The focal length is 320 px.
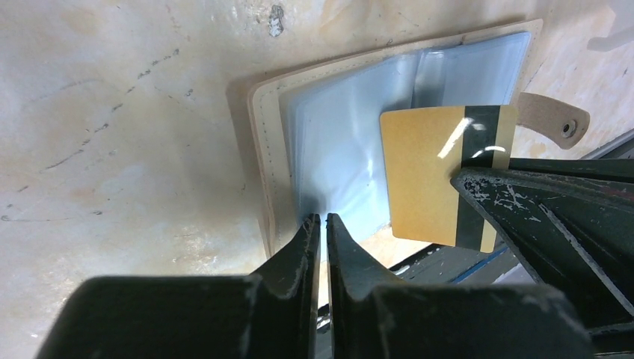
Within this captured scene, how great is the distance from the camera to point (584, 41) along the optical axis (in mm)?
208

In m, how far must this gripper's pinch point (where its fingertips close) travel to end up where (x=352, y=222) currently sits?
0.026

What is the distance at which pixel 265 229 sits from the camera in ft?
0.473

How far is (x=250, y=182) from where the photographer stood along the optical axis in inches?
5.00

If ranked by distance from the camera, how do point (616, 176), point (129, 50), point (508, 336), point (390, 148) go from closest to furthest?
1. point (508, 336)
2. point (129, 50)
3. point (616, 176)
4. point (390, 148)

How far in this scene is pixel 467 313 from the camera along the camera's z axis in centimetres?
3.1

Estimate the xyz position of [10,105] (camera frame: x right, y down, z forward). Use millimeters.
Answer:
(-77, -18, 79)

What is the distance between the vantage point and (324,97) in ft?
0.405

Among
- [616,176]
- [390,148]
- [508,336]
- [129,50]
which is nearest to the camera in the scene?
[508,336]

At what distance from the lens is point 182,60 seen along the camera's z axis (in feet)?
0.306

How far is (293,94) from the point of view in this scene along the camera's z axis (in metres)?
0.116

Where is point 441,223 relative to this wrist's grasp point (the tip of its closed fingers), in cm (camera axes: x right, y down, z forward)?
(6.2, 0.3, 1.9)

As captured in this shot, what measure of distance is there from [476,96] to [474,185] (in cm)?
5.3

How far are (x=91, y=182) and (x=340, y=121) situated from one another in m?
0.089

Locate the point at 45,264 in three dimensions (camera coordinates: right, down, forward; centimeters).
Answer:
(-8.8, 2.7, 10.2)

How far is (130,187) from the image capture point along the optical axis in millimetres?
104

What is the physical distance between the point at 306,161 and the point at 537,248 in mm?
106

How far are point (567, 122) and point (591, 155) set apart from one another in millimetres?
211

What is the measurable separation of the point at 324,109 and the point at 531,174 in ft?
0.283

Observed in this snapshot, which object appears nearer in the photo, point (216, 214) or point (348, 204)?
point (216, 214)

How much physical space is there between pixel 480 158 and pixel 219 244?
11.7 cm

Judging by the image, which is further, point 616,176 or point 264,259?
point 264,259

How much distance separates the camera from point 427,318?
0.031 meters

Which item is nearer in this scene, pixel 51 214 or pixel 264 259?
pixel 51 214

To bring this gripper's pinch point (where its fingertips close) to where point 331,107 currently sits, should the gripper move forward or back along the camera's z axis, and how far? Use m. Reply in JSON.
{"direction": "back", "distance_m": 0.022}

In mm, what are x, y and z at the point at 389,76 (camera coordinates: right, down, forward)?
(28, -43, 134)

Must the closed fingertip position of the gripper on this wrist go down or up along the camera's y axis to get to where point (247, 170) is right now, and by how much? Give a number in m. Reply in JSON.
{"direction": "up", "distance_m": 0.023}
